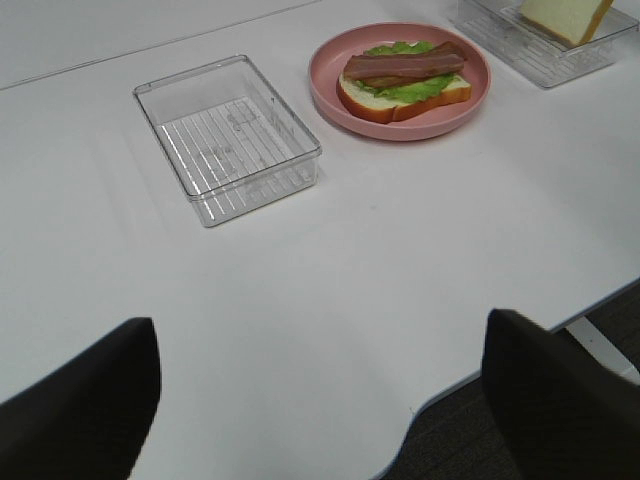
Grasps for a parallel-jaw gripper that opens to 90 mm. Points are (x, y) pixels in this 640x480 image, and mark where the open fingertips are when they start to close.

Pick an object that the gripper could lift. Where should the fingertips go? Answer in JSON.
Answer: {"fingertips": [[257, 121], [299, 111]]}

